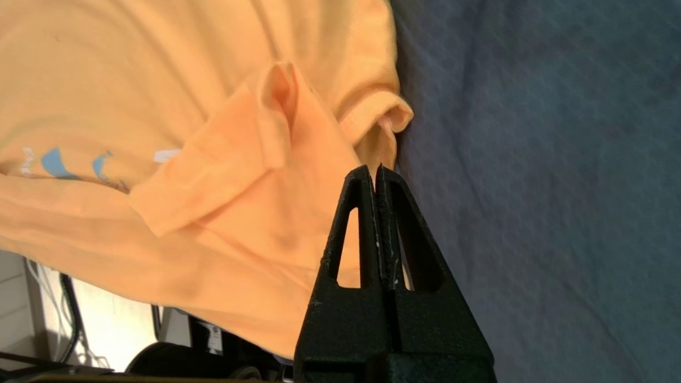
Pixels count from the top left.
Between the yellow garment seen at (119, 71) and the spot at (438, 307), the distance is 0.28 metres.
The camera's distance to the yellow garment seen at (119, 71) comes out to 0.26 metres.
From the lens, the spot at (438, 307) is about 0.08 metres away.
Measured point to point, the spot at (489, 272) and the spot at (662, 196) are 0.10 metres apart.
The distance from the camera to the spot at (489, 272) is 0.22 metres.
